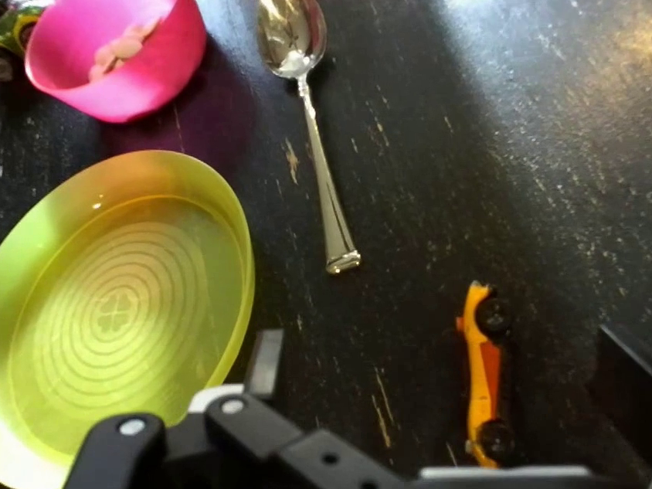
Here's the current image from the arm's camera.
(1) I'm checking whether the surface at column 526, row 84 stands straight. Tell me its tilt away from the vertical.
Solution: 90 deg.
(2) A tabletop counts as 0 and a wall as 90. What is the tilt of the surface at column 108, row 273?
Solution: 0 deg.
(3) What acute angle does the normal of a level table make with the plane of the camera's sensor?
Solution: 54 deg.
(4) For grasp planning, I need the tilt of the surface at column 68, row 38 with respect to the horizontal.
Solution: 77 deg.
